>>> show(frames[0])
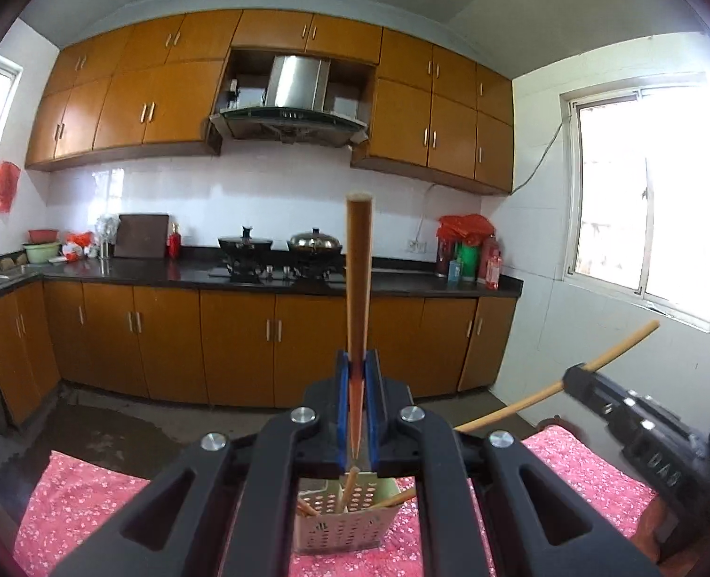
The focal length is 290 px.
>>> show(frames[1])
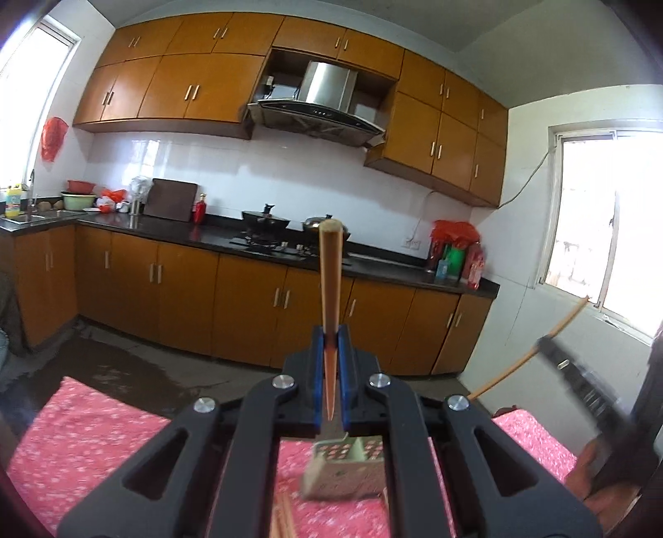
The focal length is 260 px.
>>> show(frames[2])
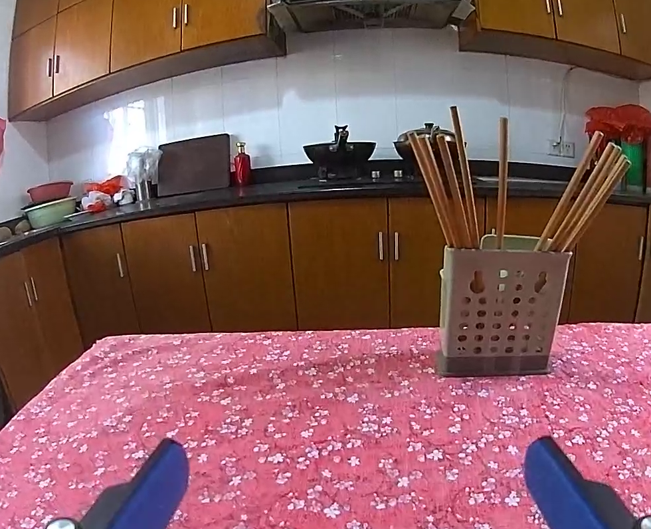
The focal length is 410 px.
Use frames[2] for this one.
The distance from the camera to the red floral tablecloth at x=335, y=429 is 0.34 m.
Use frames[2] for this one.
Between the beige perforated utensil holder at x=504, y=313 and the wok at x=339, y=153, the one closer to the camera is the beige perforated utensil holder.
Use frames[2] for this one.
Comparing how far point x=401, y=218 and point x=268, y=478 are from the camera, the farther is point x=401, y=218.
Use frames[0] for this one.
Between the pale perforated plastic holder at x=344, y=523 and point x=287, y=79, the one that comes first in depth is the pale perforated plastic holder at x=344, y=523.
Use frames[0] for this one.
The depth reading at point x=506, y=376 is 1.80 m.
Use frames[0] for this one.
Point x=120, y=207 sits 1.48 m from the camera.
